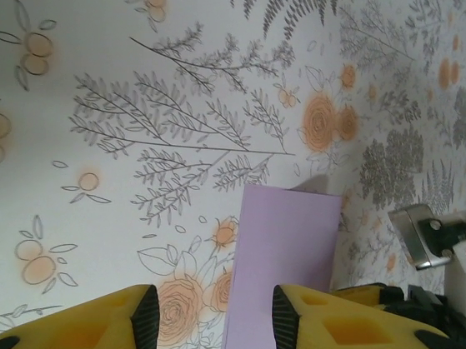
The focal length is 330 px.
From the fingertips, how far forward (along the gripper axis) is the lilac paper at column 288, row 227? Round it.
13 cm.

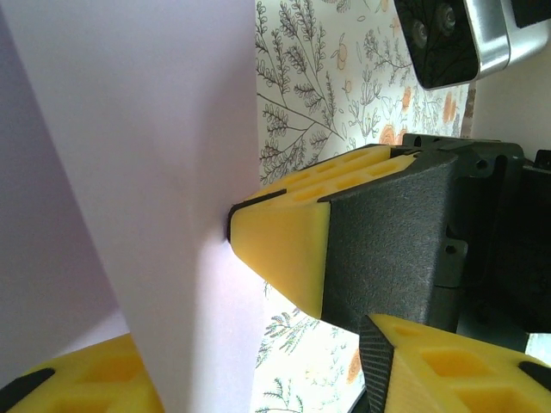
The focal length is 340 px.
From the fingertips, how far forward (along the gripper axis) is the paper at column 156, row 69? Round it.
3 cm.

